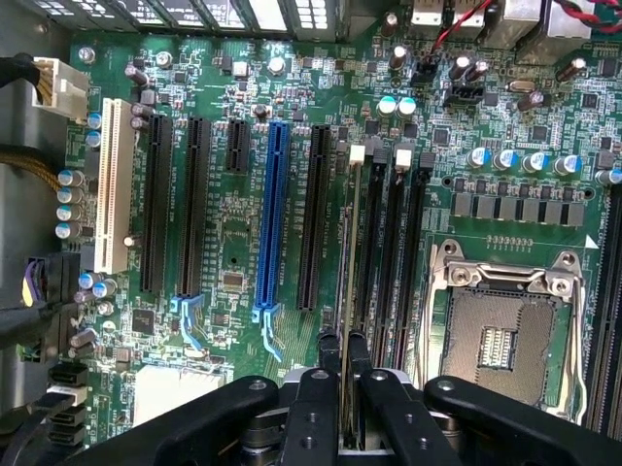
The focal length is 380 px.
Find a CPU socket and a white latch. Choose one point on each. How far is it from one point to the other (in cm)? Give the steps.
CPU socket: at (506, 336), depth ≈ 18.6 cm
White latch: at (357, 151), depth ≈ 17.2 cm
Offset across the image ≈ 11.5 cm
Depth offset = 18.6 - 17.2 = 1.4 cm
Straight-line distance = √(offset across the image² + depth offset²) = √(11.5² + 1.4²) = 11.6 cm
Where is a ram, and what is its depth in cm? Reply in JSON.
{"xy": [348, 262], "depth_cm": 18.9}
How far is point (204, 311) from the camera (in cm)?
20.1
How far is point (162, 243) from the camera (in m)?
0.198
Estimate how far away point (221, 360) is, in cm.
20.2
